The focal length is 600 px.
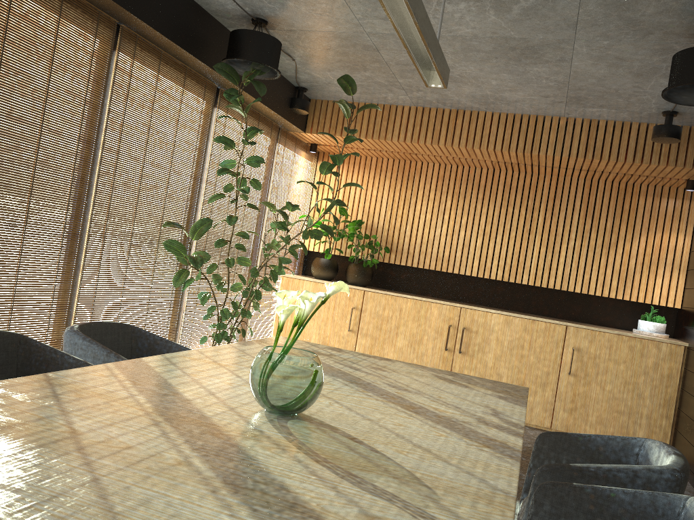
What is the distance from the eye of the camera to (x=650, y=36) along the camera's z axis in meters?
4.31

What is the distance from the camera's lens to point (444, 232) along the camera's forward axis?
801 cm

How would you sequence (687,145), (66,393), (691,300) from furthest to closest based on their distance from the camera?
(691,300) → (687,145) → (66,393)

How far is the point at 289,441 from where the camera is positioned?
200cm

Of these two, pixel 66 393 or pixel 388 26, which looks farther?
pixel 388 26

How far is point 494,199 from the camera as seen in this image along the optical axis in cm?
784

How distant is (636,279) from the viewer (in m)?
7.27

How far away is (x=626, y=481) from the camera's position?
2.50 metres

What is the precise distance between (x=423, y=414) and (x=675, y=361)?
5.05 metres

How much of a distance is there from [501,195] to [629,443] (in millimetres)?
5142

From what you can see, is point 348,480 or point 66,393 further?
point 66,393

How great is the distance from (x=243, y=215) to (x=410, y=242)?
257 centimetres

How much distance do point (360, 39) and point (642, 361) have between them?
461 centimetres

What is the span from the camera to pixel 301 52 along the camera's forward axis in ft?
19.1

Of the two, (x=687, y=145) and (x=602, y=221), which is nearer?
(x=687, y=145)

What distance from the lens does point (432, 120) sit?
6989 mm

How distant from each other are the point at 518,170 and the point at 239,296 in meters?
3.85

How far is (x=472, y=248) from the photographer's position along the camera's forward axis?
789cm

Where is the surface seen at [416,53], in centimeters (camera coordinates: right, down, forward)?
(43, -127, 369)

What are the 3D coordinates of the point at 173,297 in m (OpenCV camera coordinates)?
(-1.66, 0.36, 5.76)

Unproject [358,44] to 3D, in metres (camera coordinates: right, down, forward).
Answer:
(0.10, -1.93, 5.37)

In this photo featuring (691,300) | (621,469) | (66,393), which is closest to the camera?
(66,393)

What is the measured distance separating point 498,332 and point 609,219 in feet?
6.53
